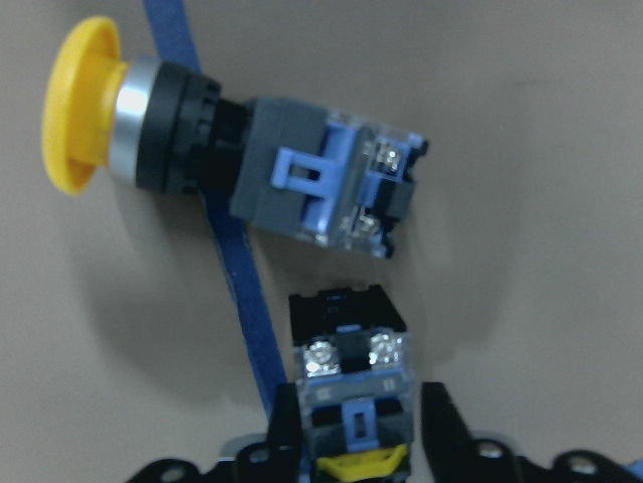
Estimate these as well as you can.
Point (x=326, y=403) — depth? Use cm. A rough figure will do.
12 centimeters

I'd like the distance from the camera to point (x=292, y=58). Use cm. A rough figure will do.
13 centimeters

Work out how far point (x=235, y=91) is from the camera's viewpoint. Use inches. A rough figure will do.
5 inches

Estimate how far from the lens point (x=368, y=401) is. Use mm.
118 millimeters

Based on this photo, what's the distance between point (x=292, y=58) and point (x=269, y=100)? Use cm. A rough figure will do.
4 centimeters

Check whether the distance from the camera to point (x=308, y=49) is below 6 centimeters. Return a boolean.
False

